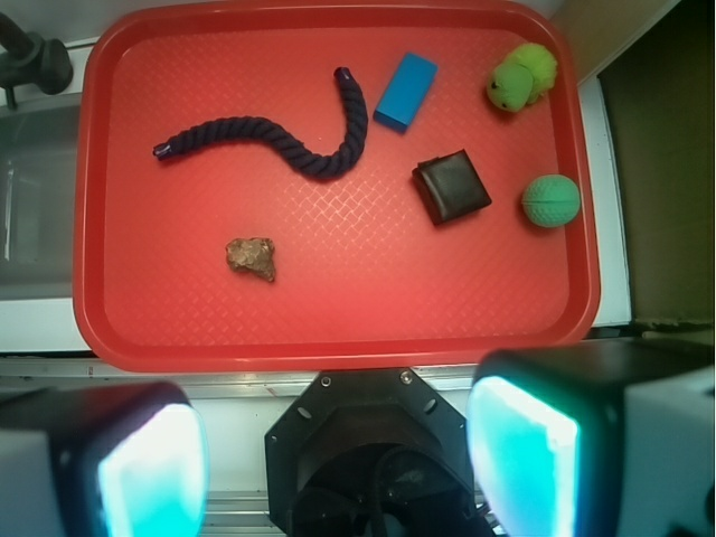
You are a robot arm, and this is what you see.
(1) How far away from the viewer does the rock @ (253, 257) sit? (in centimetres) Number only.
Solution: 26.7
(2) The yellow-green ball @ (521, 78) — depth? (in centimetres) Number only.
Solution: 26.8
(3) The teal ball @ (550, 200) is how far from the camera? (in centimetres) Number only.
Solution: 26.2
